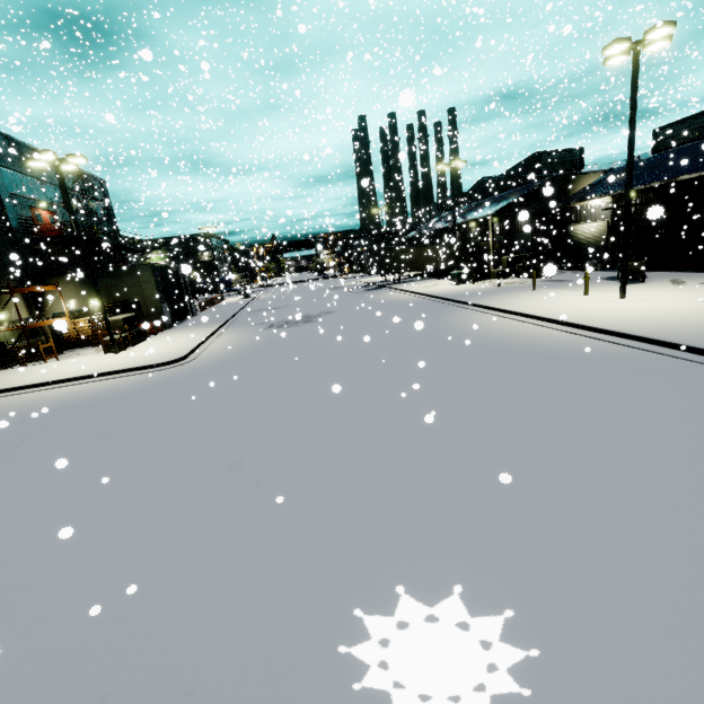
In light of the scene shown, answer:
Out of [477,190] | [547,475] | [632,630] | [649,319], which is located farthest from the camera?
[477,190]

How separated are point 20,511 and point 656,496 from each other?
1021 centimetres

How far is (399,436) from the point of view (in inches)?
288

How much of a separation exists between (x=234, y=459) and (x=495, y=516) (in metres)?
4.97

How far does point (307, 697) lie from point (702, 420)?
7633mm

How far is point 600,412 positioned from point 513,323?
8.97m

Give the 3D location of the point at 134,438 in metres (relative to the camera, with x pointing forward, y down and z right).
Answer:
(9.01, 2.16, -5.42)

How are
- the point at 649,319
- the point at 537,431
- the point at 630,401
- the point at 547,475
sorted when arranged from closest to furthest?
the point at 547,475, the point at 537,431, the point at 630,401, the point at 649,319

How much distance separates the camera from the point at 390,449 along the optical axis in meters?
6.85

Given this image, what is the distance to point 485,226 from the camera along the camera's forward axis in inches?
1702

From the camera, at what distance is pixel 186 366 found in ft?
52.4

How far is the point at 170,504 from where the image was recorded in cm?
610

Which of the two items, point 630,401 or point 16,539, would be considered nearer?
point 16,539

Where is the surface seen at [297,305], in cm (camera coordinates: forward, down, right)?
(3466, -447, -526)

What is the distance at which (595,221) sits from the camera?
109ft

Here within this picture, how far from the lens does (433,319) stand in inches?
735

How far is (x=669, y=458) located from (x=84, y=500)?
9870 mm

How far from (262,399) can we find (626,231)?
16.6 metres

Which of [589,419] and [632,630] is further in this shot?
[589,419]

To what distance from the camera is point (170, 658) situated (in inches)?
141

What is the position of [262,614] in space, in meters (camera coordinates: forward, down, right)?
(3.90, 2.84, -0.97)

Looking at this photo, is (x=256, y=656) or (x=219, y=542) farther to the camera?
(x=219, y=542)

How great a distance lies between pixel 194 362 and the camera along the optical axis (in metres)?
16.4
